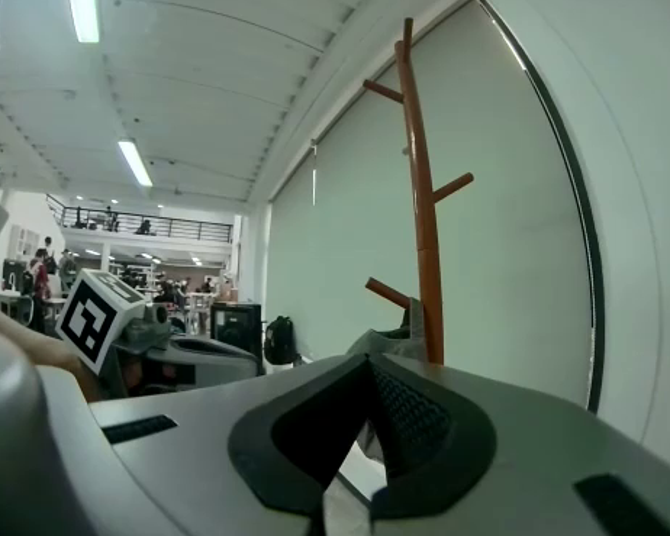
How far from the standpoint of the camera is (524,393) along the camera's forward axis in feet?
0.191

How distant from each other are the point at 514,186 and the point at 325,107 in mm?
1494

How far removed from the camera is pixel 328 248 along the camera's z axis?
1536 millimetres

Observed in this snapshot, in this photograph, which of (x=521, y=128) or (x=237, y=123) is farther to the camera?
(x=237, y=123)

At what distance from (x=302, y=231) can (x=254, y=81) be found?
1.306 m

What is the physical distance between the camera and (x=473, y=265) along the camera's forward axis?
0.668 m

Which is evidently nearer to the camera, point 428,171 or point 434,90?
point 428,171

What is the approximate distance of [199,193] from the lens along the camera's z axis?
303.3 centimetres

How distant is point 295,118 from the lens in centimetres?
168.8

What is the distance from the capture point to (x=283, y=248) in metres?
2.383

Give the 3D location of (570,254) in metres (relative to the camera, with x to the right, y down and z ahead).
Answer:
(0.642, -0.018, 0.395)

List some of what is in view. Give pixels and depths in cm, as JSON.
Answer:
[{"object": "coat stand", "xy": [421, 203], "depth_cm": 30.0}]

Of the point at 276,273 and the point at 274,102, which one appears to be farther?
the point at 276,273

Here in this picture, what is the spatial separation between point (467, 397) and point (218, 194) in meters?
3.750

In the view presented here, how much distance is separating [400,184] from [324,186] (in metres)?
0.822

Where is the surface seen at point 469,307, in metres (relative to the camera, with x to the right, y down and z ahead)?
(0.467, 0.153, 0.684)

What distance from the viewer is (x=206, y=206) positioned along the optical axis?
3.123 metres

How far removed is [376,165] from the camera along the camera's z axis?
1.109 metres
